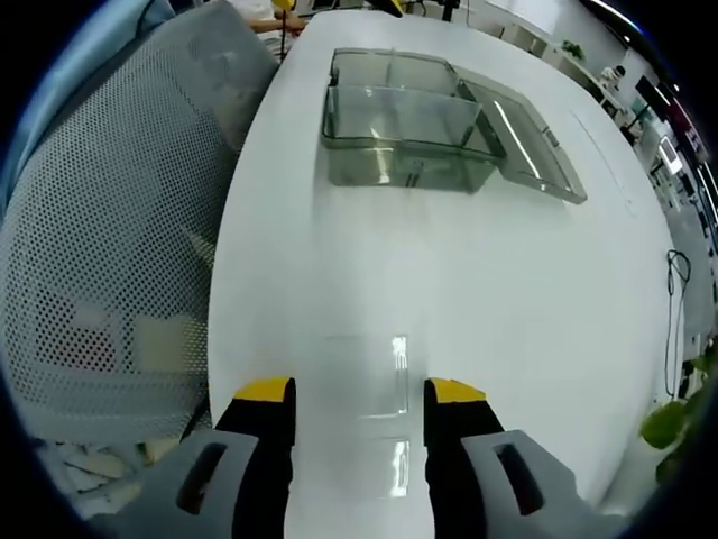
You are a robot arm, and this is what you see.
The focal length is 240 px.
[request] Give the depth of point <284, 365> relative to the camera. Tell me briefly.
[reply] About 133 mm from the camera.
[request] Tell me how far it is between point <284, 365> and point <269, 103>. Tell me briefly.
[reply] Around 261 mm.
[request] Does point <479, 255> or point <269, 103> sit farther from the camera? Tell me briefly.
[reply] Point <269, 103>, I'd say.
[request] From this vantage point, how far off is point <555, 257>? Tell me briefly.
[reply] About 159 mm.
[request] how far away is point <515, 186> from the camera in this shot
Tell me briefly.
[reply] Looks like 177 mm.
[request] How far away from the viewer does point <336, 194> sit? Tell me briefly.
[reply] Close to 166 mm.
[request] Give me the range from the camera to point <319, 222>. Tell me briefly.
[reply] Around 159 mm.
